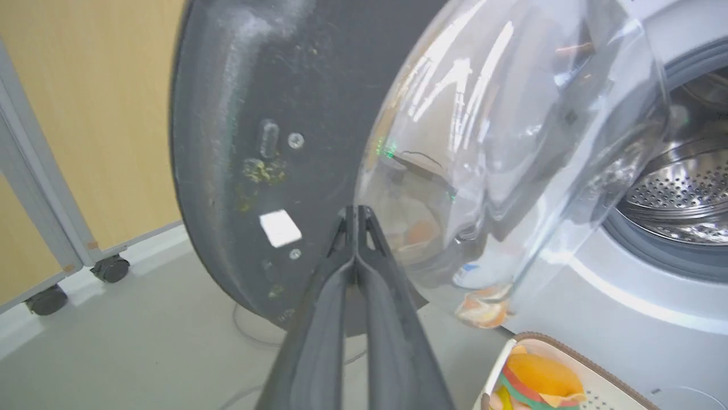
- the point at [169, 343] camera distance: 21.9 inches.
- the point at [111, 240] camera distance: 23.9 inches.
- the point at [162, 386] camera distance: 19.1 inches.
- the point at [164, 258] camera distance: 30.3 inches.
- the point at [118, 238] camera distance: 24.3 inches.
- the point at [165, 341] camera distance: 22.1 inches.
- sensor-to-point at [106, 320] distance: 23.1 inches.
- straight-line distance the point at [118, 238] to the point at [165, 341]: 10.3 inches.
